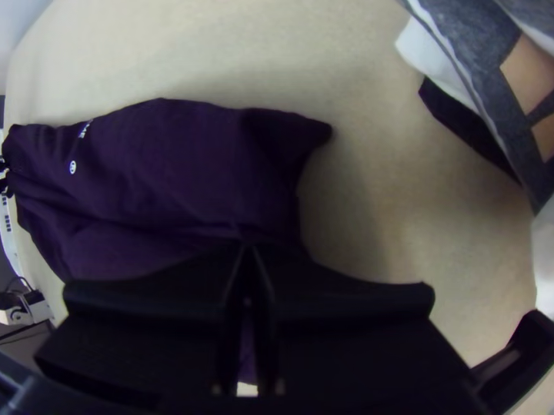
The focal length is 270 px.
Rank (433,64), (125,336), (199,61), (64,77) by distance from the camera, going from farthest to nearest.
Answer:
(64,77) > (199,61) > (433,64) > (125,336)

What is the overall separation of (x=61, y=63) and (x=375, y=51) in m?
0.35

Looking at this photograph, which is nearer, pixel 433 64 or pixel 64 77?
pixel 433 64

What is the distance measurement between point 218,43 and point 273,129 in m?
0.07

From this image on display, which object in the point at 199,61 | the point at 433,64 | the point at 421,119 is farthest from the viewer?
the point at 199,61

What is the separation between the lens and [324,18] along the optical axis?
10.8 centimetres

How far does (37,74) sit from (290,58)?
441 millimetres

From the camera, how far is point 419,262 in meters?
0.12

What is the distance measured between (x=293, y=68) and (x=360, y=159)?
5.7cm

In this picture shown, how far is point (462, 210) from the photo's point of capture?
106mm

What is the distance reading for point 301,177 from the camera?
12.4 cm

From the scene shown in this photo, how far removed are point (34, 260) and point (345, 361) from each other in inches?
26.69

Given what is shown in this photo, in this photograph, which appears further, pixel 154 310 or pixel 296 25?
pixel 296 25

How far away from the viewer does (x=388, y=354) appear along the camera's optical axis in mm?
38

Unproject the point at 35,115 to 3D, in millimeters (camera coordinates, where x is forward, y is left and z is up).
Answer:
(267, 380, 134)

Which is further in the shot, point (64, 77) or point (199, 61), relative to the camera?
point (64, 77)

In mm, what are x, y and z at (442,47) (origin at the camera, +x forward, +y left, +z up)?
(53, -49, 43)

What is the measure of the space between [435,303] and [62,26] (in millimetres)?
488

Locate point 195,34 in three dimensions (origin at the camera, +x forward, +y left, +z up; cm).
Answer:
(13.6, 5.0, 11.0)

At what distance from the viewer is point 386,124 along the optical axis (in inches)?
4.40

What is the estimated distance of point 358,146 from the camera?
0.12 metres

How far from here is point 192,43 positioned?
13.9cm

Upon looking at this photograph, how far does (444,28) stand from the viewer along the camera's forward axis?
4.7 centimetres
